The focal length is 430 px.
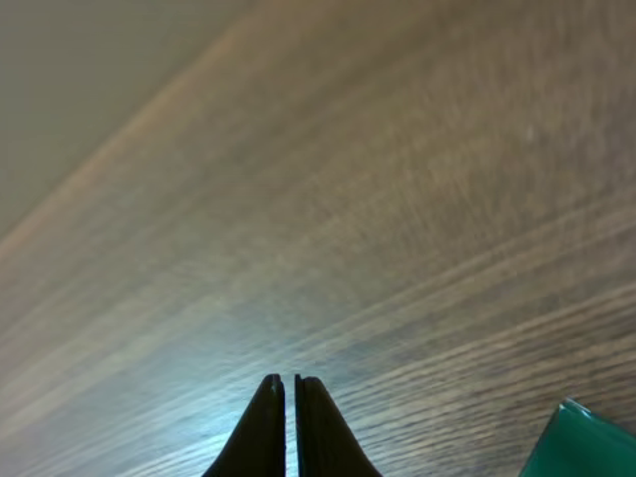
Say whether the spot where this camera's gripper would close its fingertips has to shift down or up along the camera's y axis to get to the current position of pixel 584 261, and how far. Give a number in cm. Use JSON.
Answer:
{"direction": "up", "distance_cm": 2.7}

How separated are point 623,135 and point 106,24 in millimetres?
259

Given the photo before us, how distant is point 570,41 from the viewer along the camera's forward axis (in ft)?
0.53

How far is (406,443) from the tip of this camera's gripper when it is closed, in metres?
0.07

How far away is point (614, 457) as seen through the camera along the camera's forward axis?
0.12 m

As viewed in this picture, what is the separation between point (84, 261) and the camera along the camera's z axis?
291mm

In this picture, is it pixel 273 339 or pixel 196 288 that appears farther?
pixel 196 288

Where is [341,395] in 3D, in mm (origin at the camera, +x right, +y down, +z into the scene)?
(9, 61, 168)

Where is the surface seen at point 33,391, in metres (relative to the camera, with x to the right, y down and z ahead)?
(-0.192, 0.104, 0.280)

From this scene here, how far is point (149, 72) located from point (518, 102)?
0.23 meters

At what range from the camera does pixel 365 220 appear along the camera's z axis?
184 mm

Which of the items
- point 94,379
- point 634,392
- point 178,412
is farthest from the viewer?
point 94,379

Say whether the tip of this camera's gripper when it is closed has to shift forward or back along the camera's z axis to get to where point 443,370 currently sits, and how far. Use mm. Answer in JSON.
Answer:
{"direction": "forward", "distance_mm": 56}

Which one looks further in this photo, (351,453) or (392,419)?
(392,419)

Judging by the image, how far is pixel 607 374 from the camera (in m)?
0.13

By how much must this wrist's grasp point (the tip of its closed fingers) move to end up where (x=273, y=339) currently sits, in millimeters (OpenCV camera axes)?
(-16, 11, 97)

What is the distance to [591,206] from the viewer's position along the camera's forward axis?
0.467ft

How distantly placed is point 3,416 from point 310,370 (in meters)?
0.26

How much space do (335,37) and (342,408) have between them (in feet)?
0.59

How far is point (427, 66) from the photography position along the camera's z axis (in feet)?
0.62

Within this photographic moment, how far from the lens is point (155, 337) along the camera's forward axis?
232mm

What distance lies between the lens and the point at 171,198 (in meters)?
0.26

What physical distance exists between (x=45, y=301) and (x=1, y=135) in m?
0.12

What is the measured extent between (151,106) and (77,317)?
0.15m

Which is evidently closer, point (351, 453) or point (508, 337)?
point (351, 453)

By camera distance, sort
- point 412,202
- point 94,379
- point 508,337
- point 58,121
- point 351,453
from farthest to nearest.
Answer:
point 58,121 > point 94,379 > point 412,202 > point 508,337 > point 351,453

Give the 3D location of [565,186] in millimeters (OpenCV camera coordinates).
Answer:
(83, -18, 148)
